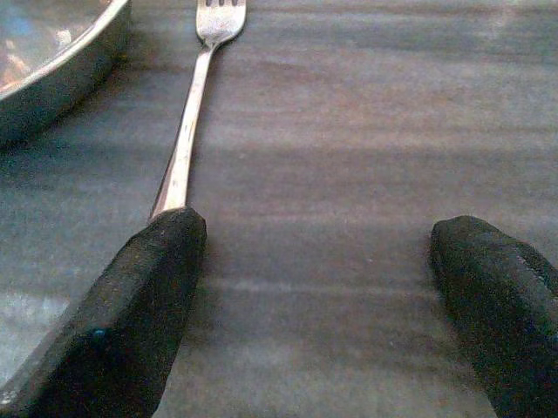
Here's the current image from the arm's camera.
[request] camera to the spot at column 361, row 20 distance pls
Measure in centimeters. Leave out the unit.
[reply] 15.2
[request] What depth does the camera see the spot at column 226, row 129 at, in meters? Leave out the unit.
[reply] 0.124
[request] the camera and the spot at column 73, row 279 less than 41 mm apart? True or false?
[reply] false
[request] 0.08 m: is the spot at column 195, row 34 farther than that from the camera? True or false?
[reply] true
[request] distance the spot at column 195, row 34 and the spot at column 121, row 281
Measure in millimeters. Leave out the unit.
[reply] 124
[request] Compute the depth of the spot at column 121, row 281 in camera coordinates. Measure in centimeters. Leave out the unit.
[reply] 6.2
